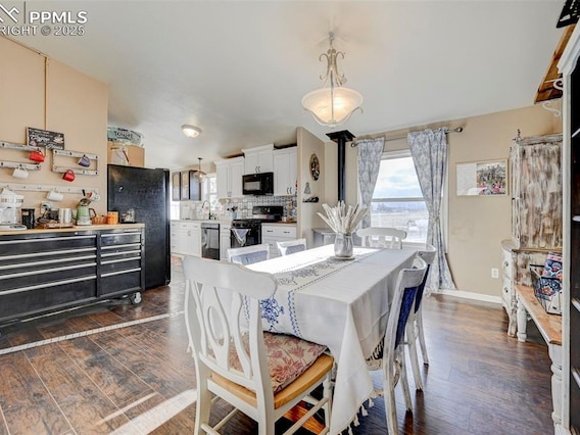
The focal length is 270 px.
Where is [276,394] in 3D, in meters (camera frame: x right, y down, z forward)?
(-0.05, 0.68, 1.05)

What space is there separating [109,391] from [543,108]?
15.8ft

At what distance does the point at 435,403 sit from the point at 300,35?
9.49 feet

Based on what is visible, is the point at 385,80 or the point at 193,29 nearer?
the point at 193,29

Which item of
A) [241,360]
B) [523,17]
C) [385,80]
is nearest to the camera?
[241,360]

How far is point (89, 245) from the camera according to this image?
288 cm

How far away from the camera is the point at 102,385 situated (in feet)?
5.73

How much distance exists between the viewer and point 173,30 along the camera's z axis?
2.50 m

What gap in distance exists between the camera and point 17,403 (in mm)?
1571

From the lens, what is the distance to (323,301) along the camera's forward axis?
4.03 ft

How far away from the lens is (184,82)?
3.34 meters

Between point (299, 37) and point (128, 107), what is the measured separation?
3.02 m

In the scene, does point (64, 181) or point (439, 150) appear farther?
point (439, 150)

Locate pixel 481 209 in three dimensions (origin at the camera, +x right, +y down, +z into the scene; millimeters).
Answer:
(2414, -95, 3506)

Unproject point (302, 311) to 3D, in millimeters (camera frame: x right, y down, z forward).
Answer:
(58, 440, 1278)

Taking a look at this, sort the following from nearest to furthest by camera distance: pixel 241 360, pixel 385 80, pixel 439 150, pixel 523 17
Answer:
pixel 241 360
pixel 523 17
pixel 385 80
pixel 439 150

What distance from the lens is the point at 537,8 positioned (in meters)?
1.93

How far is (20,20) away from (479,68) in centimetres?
430

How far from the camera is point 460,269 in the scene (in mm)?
3649

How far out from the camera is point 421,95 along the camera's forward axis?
3.15 m

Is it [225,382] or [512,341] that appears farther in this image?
[512,341]

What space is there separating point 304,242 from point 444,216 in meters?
2.17

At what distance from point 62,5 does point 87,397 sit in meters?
3.07
